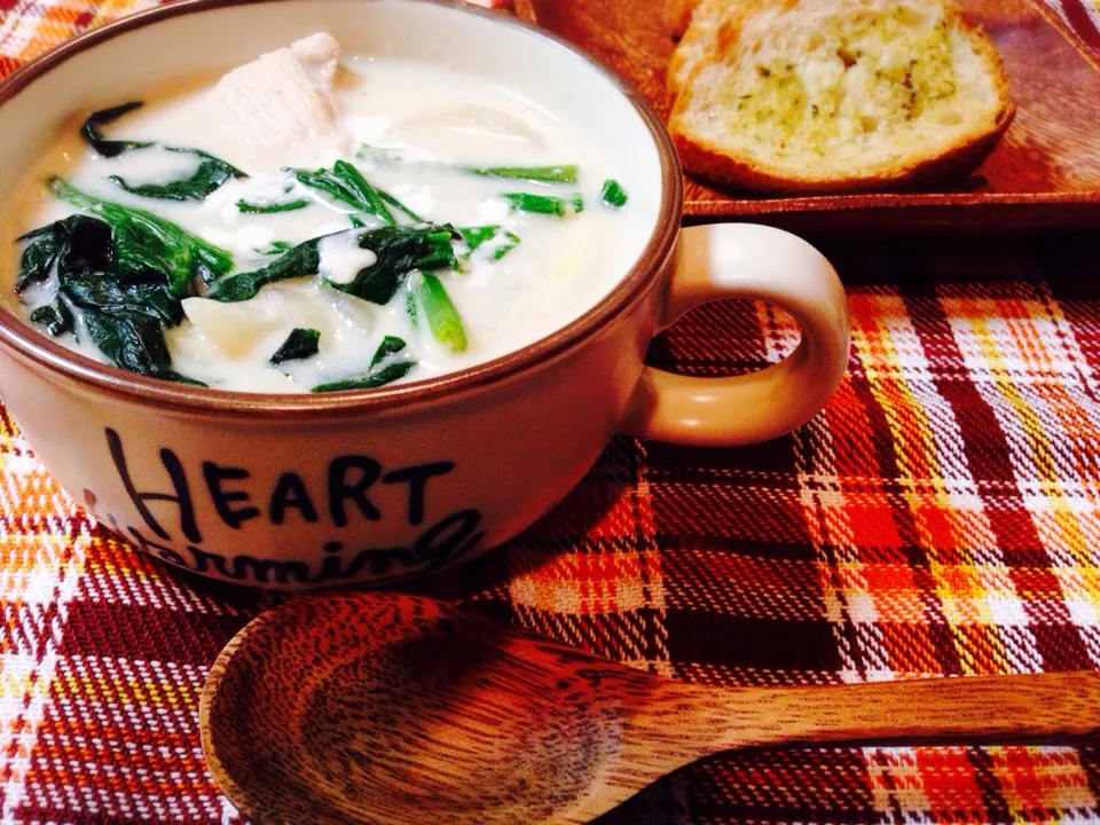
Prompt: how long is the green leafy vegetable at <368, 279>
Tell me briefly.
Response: Approximately 44 millimeters.

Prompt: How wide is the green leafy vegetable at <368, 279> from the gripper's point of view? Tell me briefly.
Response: Approximately 12 millimeters.

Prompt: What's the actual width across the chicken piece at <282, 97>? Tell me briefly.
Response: It's about 26 millimeters across.

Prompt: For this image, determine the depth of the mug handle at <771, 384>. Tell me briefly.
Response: Looks like 267 millimeters.

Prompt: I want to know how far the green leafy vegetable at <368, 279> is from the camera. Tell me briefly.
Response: Around 257 millimeters.

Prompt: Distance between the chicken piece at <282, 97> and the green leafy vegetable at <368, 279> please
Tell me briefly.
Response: The distance is about 57 millimeters.

